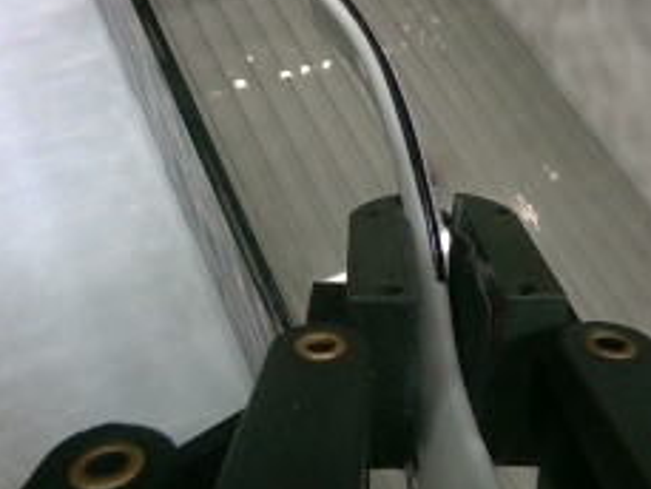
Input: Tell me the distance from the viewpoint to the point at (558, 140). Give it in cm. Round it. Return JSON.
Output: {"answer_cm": 22}
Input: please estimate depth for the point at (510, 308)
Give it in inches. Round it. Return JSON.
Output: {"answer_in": 3}
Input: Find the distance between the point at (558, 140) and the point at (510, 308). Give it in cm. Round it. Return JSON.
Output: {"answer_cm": 16}
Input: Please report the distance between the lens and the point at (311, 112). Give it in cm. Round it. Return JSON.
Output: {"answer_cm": 21}
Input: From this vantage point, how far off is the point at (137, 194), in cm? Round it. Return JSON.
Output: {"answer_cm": 19}
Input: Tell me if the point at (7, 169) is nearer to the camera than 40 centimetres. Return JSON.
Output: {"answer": true}
